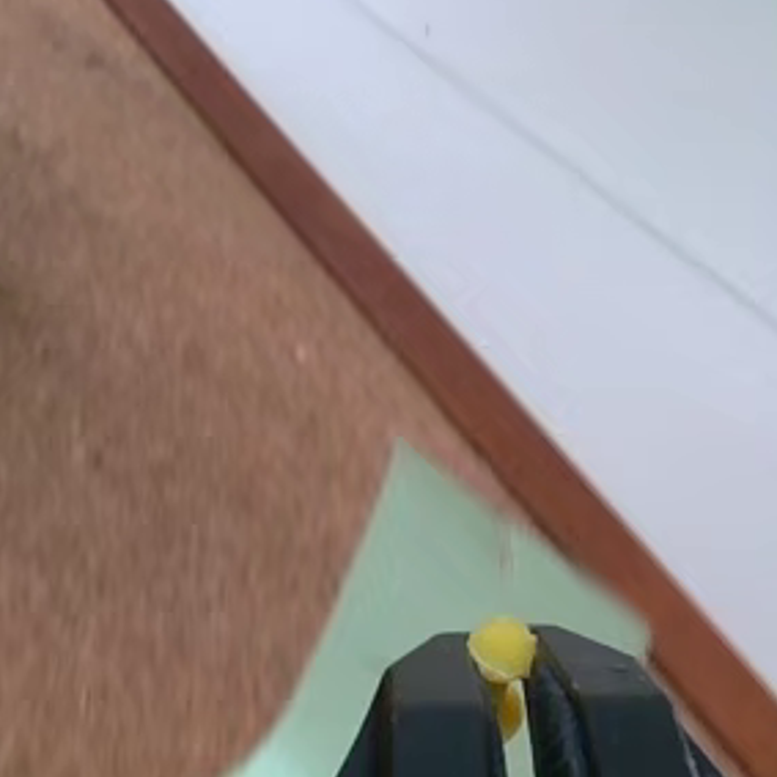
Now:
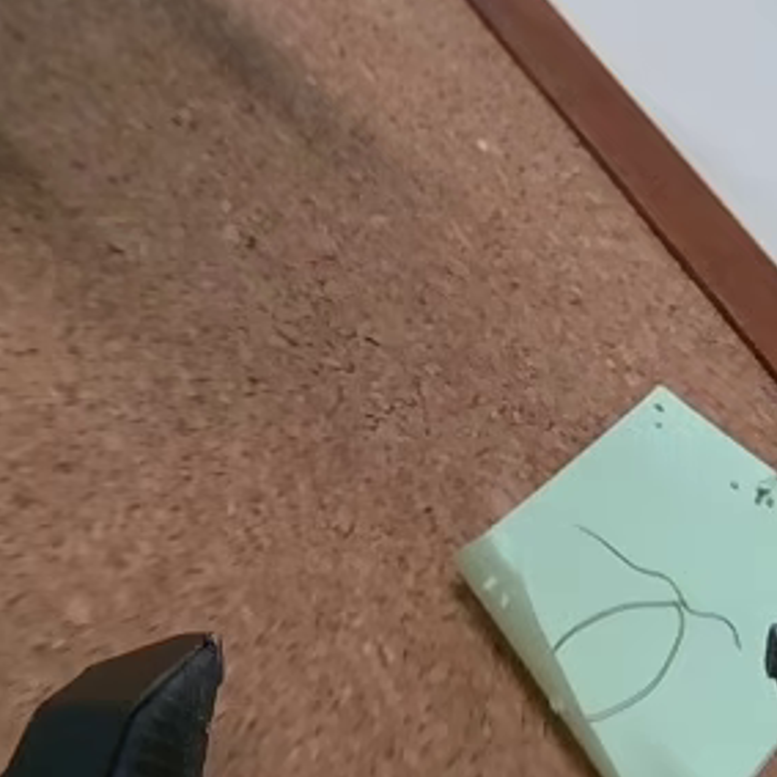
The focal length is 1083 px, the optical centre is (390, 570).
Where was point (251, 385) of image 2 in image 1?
[98, 589]
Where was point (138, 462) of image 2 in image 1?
[1, 666]
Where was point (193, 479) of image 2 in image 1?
[49, 677]
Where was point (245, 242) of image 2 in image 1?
[91, 459]
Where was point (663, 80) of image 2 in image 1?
[458, 278]
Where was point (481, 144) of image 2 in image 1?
[298, 352]
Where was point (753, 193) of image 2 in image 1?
[536, 375]
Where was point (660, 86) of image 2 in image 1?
[455, 283]
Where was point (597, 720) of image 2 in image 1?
out of view
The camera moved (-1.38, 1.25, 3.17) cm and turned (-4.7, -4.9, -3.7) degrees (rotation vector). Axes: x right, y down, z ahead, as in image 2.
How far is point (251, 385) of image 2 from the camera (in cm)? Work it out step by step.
Match in image 1: (98, 589)
Lens distortion: small
With the camera's turn undone = (98, 589) rotated by (4.7, 4.9, 3.7) degrees = (197, 485)
Disparity in y = 485 − 385 = 100 px
Pixels from centre = 485 − 570 = -85 px
Depth = (focal length × move down − pixels from centre × move ahead) ÷ disparity = (1083 × 1.25 − (-85) × 3.17) ÷ 100 = (1353.75 − (-269.45)) ÷ 100 = 1623.2 ÷ 100 = 16.2 cm
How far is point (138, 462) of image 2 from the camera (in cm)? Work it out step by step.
Match in image 1: (1, 666)
Lens distortion: small
With the camera's turn undone = (1, 666) rotated by (4.7, 4.9, 3.7) degrees = (101, 554)
Disparity in y = 554 − 462 = 92 px
Pixels from centre = 554 − 570 = -16 px
Depth = (focal length × move down − pixels from centre × move ahead) ÷ disparity = (1083 × 1.25 − (-16) × 3.17) ÷ 92 = (1353.75 − (-50.72)) ÷ 92 = 1404.47 ÷ 92 = 15.3 cm
